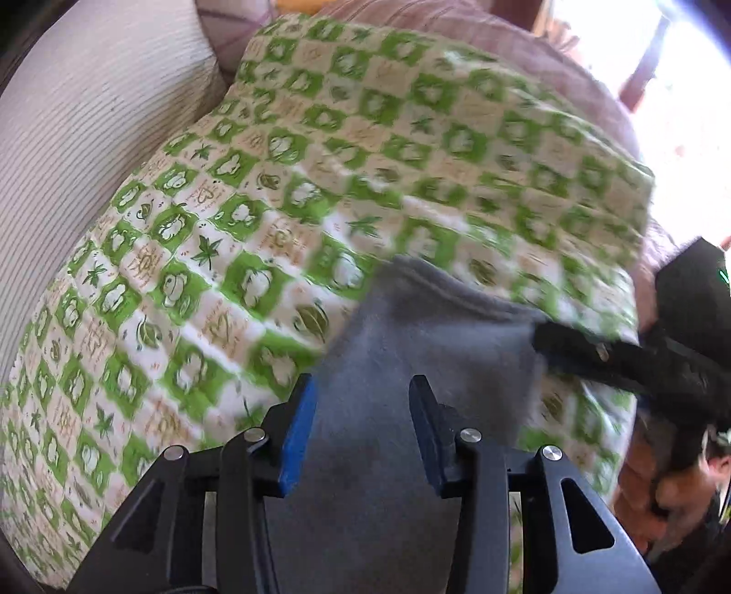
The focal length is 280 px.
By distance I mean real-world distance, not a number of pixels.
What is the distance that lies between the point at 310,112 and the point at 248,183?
142mm

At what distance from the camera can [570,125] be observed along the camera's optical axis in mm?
216

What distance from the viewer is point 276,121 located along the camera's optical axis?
0.957 ft

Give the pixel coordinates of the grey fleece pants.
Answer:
(411, 347)

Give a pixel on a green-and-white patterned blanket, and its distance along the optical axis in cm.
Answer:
[229, 206], 23.8 cm

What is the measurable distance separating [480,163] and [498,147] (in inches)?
1.24

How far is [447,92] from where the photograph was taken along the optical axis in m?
0.25

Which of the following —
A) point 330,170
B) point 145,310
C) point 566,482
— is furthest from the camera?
point 330,170

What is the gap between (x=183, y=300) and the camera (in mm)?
201

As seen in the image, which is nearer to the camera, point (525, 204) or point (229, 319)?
point (229, 319)

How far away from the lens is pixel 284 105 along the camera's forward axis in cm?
29.5

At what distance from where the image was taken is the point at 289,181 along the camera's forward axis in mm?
257

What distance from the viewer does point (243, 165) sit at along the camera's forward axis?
0.26m

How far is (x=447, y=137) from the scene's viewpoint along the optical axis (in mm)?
283

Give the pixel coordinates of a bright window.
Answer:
(663, 92)

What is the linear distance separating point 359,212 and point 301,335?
0.13 metres

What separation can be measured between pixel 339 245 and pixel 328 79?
25.5cm

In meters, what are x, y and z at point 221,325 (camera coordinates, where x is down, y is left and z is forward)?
(0.015, 0.114, 0.201)

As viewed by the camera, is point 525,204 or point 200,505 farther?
point 525,204

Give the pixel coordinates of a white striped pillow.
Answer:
[82,128]

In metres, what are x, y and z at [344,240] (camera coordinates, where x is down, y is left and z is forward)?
(-0.059, 0.018, 0.244)
